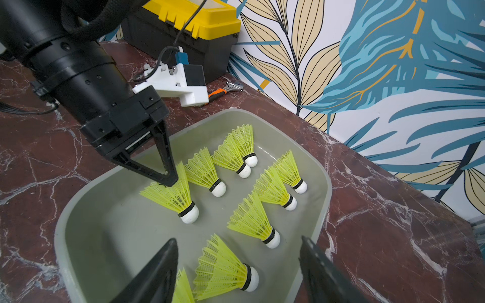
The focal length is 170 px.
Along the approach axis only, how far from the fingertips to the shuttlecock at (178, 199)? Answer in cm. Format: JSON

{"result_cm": 12.9}

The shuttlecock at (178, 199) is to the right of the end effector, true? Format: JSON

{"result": false}

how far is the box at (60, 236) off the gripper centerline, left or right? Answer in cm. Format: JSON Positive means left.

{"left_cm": 17.8}

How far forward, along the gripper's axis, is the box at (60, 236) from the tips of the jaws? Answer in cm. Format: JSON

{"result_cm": 5.2}

